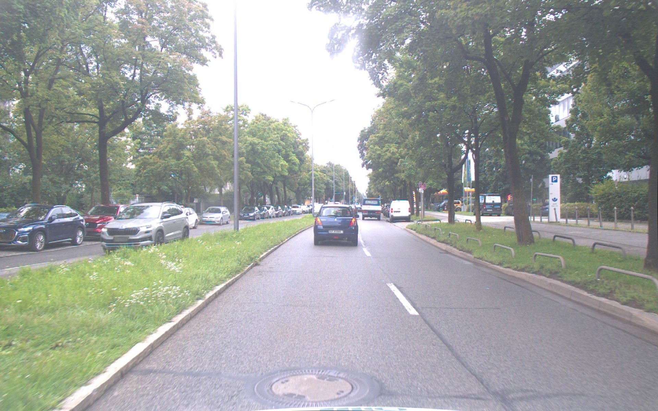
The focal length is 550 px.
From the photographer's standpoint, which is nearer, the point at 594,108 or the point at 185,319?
the point at 185,319

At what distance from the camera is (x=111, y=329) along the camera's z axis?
6.02 m

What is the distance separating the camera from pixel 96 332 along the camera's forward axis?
598 centimetres

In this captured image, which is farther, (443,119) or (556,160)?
(556,160)

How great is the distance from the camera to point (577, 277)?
10.1 m

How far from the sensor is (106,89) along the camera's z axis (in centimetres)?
3029

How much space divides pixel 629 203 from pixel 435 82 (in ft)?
56.8

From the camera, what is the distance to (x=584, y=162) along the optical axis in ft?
161

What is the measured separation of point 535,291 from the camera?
9783 mm

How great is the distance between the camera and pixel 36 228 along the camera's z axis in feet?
66.8

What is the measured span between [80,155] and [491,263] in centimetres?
3539

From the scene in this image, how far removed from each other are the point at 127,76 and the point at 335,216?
69.7ft

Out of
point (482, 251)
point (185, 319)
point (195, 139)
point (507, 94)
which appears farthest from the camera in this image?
point (195, 139)

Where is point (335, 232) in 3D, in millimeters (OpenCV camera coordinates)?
(44, 1021, 19834)

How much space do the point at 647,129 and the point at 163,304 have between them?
34.7m

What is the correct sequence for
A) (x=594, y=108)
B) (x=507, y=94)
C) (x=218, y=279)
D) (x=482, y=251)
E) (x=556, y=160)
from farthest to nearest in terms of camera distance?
1. (x=556, y=160)
2. (x=594, y=108)
3. (x=507, y=94)
4. (x=482, y=251)
5. (x=218, y=279)

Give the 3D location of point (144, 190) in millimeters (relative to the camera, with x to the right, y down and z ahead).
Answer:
(-24022, -1389, 70108)

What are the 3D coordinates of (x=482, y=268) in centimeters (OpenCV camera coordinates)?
(360, 155, 1350)

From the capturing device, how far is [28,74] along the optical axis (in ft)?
81.7

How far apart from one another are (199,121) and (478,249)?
114 feet

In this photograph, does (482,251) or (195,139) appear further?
(195,139)

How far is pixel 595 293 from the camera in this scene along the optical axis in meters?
8.98

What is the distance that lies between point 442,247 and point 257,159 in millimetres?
44184
